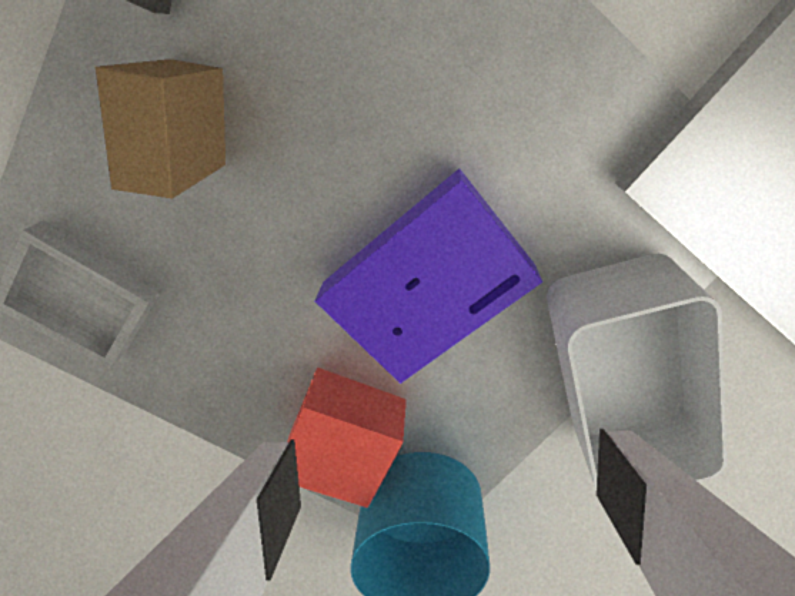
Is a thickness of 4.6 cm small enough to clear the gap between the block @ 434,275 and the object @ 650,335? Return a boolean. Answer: false
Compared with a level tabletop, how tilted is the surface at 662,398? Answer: about 0°
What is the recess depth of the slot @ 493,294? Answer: about 1.4 cm
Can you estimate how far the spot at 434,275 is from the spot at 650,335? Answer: about 18.1 cm
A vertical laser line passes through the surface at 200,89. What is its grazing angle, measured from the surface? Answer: about 0°
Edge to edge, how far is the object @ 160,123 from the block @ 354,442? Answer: about 16.2 cm
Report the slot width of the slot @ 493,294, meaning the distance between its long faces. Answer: about 0.8 cm
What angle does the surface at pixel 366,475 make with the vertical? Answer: about 90°
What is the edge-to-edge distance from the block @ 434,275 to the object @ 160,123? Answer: about 9.8 cm
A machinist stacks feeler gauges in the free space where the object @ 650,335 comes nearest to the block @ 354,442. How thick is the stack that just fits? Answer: about 12.9 cm
